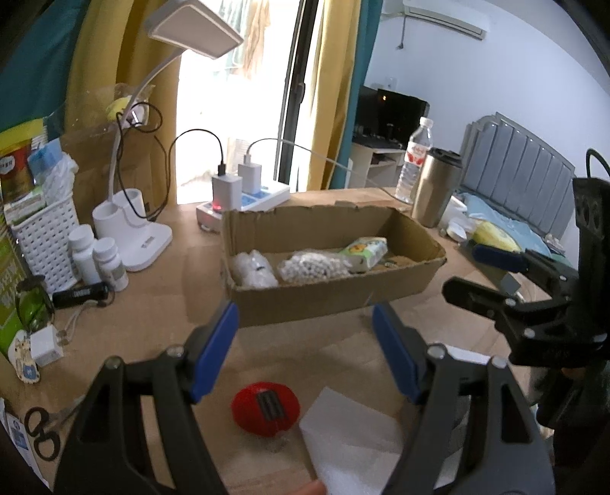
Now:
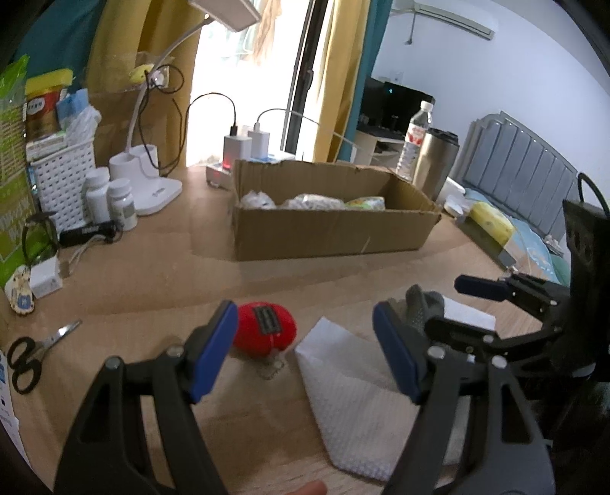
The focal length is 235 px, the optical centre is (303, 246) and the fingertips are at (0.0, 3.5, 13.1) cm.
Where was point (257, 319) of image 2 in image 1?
[260, 406]
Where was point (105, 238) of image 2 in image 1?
[97, 303]
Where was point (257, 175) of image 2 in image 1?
[249, 225]
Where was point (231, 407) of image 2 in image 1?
[243, 477]
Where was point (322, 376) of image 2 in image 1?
[326, 447]
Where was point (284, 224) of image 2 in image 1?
[281, 296]
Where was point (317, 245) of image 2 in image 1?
[317, 307]
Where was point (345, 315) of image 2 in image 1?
[348, 381]
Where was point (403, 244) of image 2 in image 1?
[407, 291]
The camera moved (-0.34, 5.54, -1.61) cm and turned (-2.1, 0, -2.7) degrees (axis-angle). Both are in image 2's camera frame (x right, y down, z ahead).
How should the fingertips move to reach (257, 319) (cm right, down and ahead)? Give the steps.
In image 1: (260, 406)
Lens distortion: too large to triangulate
Depth ≈ 15.5 cm
Right of the camera ≈ -3.2 cm
Down from the camera ≈ 5.1 cm
From the fingertips = (right, down, depth) - fingertips = (-3.2, 5.1, 15.5) - (0.0, 3.5, 13.1) = (-3.2, 1.6, 2.4) cm
If I closed now, would that point be between the fingertips? no
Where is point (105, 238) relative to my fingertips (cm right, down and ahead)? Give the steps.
In image 1: (97, 303)
Lens distortion: too large to triangulate
Depth ≈ 20.3 cm
Right of the camera ≈ -23.4 cm
Down from the camera ≈ -0.9 cm
From the fingertips = (right, down, depth) - fingertips = (-23.4, -0.9, 20.3) - (0.0, 3.5, 13.1) = (-23.4, -4.4, 7.2) cm
If I closed now, would that point be between the fingertips? no
